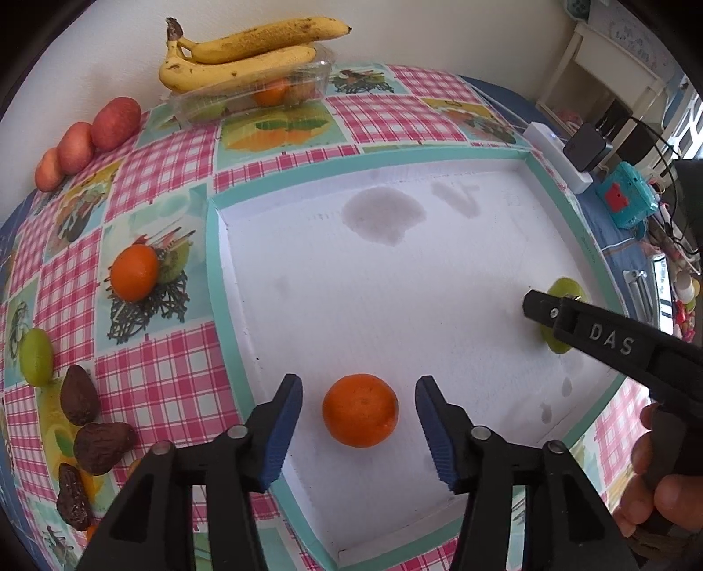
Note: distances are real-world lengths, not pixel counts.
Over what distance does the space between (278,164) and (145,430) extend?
218 millimetres

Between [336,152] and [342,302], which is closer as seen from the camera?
[342,302]

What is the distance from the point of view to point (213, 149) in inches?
7.56

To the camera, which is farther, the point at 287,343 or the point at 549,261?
the point at 549,261

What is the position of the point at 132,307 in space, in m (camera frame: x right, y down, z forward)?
(-0.161, -0.001, 0.146)

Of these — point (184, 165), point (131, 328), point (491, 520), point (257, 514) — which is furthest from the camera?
point (184, 165)

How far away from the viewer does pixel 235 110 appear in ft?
0.704

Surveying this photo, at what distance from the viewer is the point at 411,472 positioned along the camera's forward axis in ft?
0.430

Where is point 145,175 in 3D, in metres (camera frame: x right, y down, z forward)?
(-0.206, -0.131, 0.179)

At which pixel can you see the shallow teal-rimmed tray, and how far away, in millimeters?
(396, 272), 169 millimeters

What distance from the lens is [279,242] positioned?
16.7cm

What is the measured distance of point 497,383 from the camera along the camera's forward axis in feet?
0.500

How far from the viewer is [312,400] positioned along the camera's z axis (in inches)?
5.47

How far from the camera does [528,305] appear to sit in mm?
154

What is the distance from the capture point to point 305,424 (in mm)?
134

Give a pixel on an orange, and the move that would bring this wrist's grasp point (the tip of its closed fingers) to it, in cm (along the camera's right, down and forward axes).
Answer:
(360, 410), offset (0.2, 1.0, -1.7)

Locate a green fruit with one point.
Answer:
(565, 292)

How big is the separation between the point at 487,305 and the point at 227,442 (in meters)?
0.168

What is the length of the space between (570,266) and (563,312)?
119 mm

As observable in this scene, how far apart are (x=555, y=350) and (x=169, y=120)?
477 millimetres
